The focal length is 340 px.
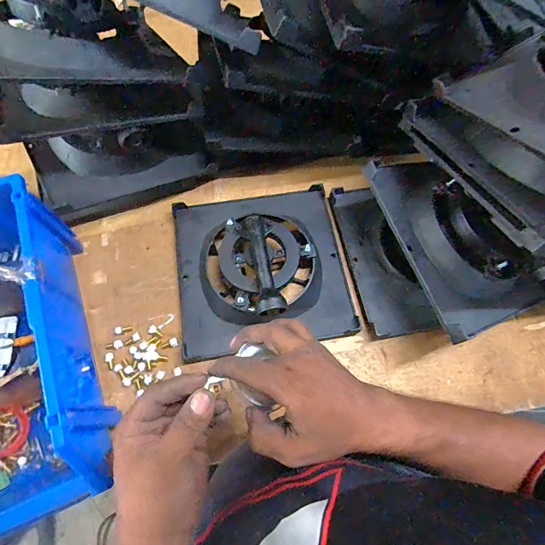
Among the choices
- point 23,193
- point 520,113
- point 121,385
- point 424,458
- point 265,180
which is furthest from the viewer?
point 265,180

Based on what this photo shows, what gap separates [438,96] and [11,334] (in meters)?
0.746

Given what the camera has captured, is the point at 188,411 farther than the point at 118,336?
No

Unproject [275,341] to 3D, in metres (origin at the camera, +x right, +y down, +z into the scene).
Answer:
(0.003, 0.060, 0.296)

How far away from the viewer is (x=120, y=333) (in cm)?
58.3

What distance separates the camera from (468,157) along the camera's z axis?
1.443 feet

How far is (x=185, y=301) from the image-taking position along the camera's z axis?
1.990 ft

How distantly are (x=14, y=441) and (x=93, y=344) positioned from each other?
0.552 ft

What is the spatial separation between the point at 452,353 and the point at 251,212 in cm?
44.3

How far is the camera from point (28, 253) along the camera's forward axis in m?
0.456

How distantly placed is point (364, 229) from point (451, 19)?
0.328m

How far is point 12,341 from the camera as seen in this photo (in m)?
0.552

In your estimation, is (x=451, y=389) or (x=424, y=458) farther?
(x=451, y=389)

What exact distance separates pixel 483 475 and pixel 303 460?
165mm

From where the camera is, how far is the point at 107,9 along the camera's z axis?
0.496 meters

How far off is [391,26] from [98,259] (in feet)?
2.001

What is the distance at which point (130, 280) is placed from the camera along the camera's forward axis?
0.635 meters

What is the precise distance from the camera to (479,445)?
0.318m

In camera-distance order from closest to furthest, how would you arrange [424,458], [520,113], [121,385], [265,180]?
[424,458], [520,113], [121,385], [265,180]

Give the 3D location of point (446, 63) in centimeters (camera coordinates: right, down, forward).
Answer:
(23.1, -27.7, 45.4)

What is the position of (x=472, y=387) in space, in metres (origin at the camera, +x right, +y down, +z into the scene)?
(0.333, 0.190, 0.568)

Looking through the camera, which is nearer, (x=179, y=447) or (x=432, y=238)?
(x=179, y=447)

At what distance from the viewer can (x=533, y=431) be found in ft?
1.116
